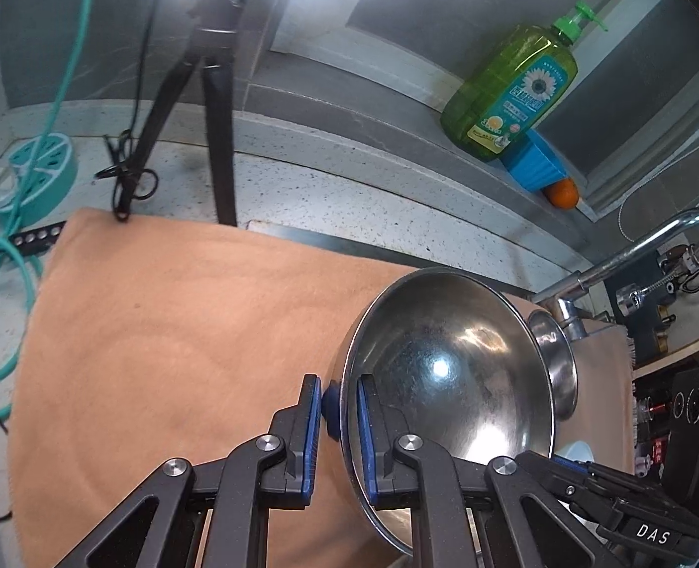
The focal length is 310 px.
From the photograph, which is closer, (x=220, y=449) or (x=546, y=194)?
(x=220, y=449)

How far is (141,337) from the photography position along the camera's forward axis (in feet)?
0.515

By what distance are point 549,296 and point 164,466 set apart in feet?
1.469

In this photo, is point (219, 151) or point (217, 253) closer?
point (219, 151)

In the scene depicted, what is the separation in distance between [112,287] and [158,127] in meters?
0.114

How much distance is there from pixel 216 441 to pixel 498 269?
1.359 ft

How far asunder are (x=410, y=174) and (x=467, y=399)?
0.908 feet

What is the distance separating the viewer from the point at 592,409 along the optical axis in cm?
33.3

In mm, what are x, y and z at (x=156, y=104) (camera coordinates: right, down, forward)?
(-125, -122, 146)

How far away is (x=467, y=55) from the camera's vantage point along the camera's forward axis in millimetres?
317

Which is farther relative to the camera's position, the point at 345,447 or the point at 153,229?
the point at 153,229

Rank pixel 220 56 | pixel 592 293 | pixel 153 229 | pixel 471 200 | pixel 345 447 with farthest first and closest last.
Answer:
pixel 592 293 > pixel 471 200 > pixel 153 229 > pixel 220 56 > pixel 345 447

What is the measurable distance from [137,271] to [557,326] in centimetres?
37.9

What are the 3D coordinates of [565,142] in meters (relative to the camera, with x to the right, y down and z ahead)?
(0.432, -0.290, 0.447)

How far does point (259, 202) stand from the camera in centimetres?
28.6

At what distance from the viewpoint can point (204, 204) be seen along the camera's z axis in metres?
0.259

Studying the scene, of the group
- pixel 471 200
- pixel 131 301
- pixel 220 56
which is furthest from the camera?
pixel 471 200

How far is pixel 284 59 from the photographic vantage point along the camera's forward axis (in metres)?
0.294

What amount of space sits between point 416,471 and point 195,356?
0.500 ft

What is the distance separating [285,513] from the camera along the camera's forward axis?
5.67 inches

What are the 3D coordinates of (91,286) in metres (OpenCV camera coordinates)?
(-0.173, -0.001, 0.151)

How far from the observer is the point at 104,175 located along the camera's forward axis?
5.44 inches

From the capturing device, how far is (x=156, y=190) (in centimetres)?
24.3
